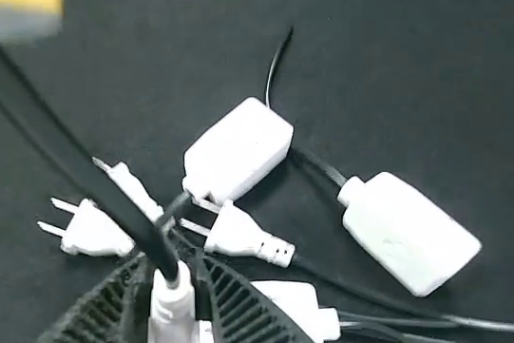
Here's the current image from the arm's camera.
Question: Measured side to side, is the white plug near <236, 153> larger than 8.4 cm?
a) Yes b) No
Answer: b) No

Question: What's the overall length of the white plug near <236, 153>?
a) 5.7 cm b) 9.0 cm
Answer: a) 5.7 cm

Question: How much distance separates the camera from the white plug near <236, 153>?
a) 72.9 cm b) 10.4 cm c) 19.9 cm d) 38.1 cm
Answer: c) 19.9 cm

